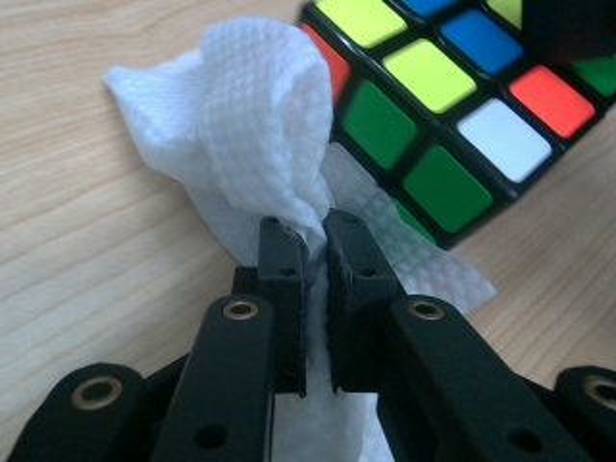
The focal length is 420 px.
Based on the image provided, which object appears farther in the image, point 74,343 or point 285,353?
point 74,343

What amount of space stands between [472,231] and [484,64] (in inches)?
1.33

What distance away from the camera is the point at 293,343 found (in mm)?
66

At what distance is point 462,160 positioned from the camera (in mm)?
78

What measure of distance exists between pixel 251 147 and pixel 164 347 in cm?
5.9

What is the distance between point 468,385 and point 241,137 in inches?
1.99

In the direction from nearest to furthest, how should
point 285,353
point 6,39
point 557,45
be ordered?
point 285,353
point 557,45
point 6,39

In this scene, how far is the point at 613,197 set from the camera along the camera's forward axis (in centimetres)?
16.5

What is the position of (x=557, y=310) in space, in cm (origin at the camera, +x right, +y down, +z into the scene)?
(7.7, 2.5, 13.6)

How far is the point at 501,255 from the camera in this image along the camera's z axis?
0.14m

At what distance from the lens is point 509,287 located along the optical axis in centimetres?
13.5

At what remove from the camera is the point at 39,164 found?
0.11m

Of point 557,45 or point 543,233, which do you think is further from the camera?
point 543,233

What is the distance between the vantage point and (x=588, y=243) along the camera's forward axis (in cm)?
15.2

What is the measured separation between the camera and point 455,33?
0.295ft

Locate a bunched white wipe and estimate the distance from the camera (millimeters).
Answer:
(266, 124), 69 millimeters

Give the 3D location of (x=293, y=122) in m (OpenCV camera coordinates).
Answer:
(-0.003, -0.019, 0.074)

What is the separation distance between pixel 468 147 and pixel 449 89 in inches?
0.52
